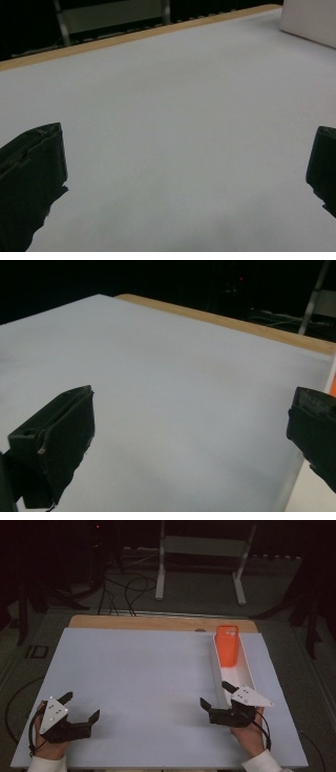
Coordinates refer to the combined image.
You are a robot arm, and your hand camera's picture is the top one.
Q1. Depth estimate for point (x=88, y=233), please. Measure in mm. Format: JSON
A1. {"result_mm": 167}

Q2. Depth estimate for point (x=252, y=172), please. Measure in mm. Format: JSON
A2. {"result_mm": 207}

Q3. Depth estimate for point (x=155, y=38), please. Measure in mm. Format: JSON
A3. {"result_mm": 450}

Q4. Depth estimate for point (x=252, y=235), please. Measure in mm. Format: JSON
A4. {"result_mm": 165}

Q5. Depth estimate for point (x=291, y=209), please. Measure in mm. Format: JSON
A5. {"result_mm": 180}

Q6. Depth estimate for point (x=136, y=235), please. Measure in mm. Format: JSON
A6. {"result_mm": 166}

